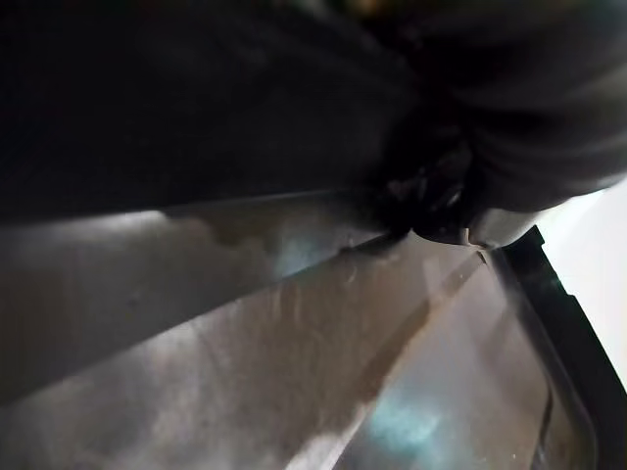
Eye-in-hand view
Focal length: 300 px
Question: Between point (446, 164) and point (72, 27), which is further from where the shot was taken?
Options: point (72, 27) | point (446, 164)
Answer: point (446, 164)

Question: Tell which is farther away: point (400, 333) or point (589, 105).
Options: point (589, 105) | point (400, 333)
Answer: point (400, 333)

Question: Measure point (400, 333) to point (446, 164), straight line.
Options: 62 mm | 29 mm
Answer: 62 mm

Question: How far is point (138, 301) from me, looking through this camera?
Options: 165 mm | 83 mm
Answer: 83 mm

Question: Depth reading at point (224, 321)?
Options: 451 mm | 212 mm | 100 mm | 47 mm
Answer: 100 mm

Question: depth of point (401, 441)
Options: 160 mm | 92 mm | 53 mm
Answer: 92 mm

